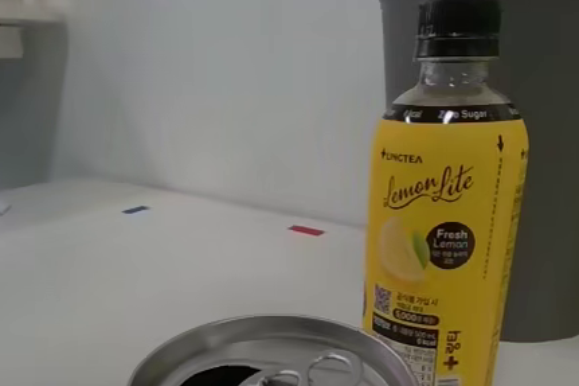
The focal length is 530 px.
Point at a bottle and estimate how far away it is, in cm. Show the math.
Pixel: (446, 176)
Edges: (370, 203), (516, 225)
Size in pixels = sqrt((516 - 370)**2 + (225 - 203)**2) = 148 px
Real size ~ 5.9 cm
Depth = focal length * real size / size in pixels = 530 * 5.9 / 148 = 21.1 cm
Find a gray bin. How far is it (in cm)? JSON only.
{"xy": [547, 32], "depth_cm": 27.5}
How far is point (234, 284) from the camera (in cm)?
46.7
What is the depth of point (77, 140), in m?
0.91
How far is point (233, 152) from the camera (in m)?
0.70
